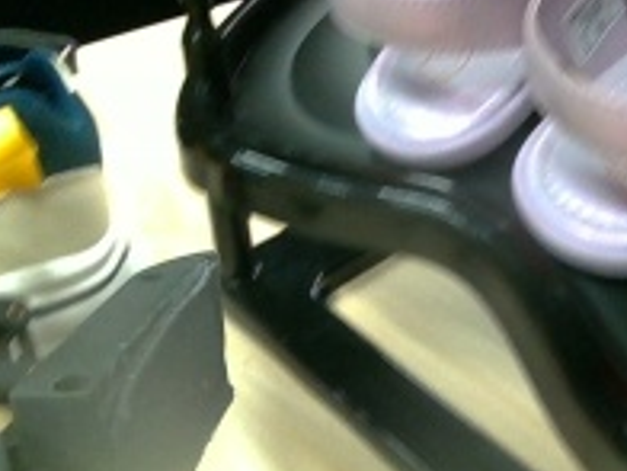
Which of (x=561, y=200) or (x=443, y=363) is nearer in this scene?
(x=561, y=200)

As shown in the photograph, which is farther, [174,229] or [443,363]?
[174,229]

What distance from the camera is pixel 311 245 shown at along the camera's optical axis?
32.7 cm

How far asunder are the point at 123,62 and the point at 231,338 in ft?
0.947

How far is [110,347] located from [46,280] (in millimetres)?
214

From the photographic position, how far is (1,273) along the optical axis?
272 millimetres

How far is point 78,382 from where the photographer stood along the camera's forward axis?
0.233 ft

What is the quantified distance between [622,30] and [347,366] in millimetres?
156

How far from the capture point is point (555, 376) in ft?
0.479

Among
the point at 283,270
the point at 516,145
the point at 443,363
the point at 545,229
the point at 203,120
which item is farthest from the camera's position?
the point at 283,270

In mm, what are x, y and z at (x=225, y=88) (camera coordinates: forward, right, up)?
(244, -29, 50)

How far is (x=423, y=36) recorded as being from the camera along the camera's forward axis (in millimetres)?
163

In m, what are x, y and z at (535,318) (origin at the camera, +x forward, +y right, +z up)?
(0.154, 0.051, -0.019)

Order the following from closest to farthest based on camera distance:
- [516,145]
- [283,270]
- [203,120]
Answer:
[516,145]
[203,120]
[283,270]

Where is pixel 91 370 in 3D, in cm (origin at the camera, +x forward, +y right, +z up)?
(7.2, -2.2, -1.3)

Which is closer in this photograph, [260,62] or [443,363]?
[260,62]

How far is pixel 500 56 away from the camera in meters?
0.189

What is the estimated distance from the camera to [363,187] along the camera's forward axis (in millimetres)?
192

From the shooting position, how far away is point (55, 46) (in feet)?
1.061

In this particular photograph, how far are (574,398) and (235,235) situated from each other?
180 millimetres

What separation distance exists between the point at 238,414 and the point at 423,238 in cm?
12.3

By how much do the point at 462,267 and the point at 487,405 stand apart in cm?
10.5

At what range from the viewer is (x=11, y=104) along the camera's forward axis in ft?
0.857
